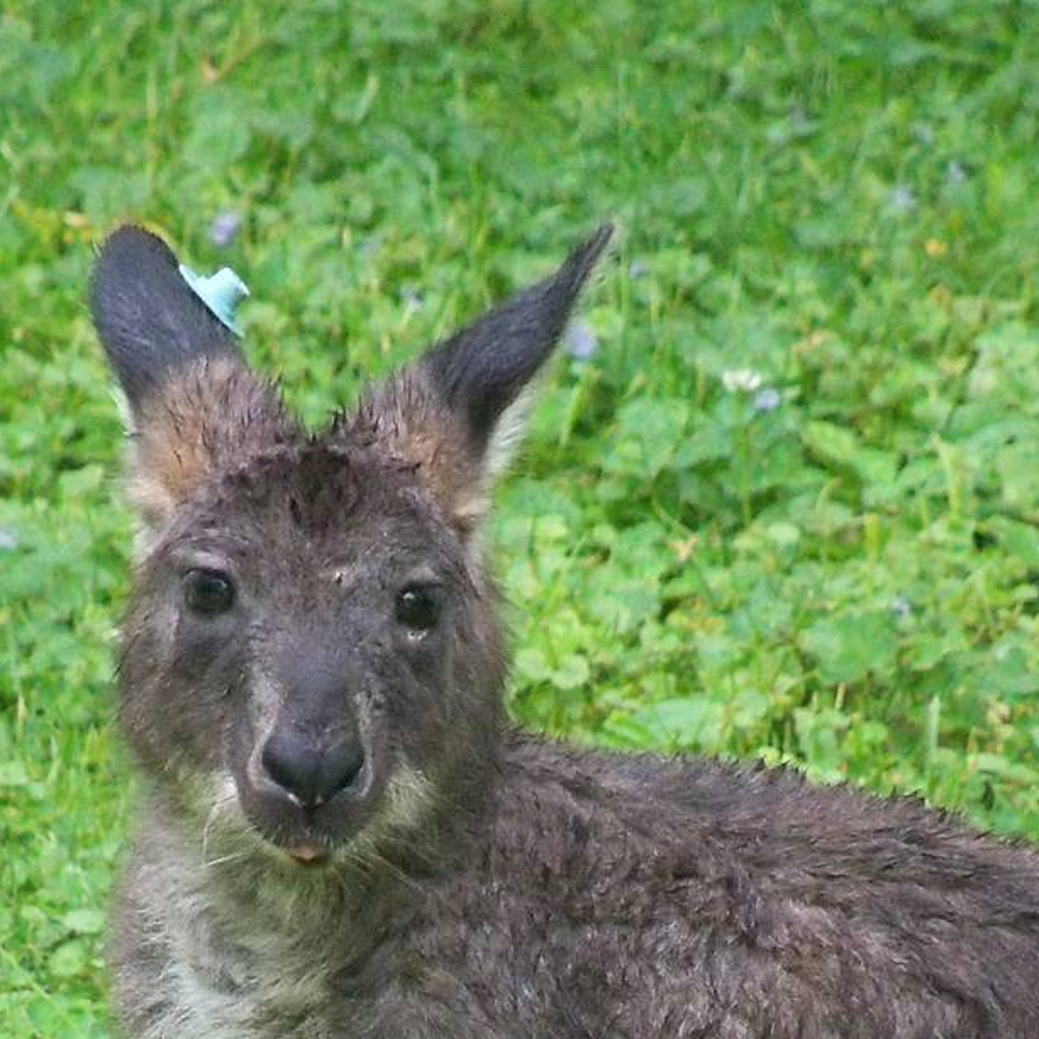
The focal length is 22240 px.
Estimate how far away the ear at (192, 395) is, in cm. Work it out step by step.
Endpoints: (103, 240), (252, 458)
Real size ~ 7.2 cm
Size in pixels = sqrt((252 - 103)**2 + (458 - 240)**2) = 264 px
Depth = focal length * real size / size in pixels = 22240 * 7.2 / 264 = 606.5 cm
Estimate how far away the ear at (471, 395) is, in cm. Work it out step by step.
Endpoints: (607, 220), (458, 524)
Real size ~ 9.2 cm
Size in pixels = sqrt((607 - 458)**2 + (524 - 220)**2) = 339 px
Depth = focal length * real size / size in pixels = 22240 * 9.2 / 339 = 603.6 cm
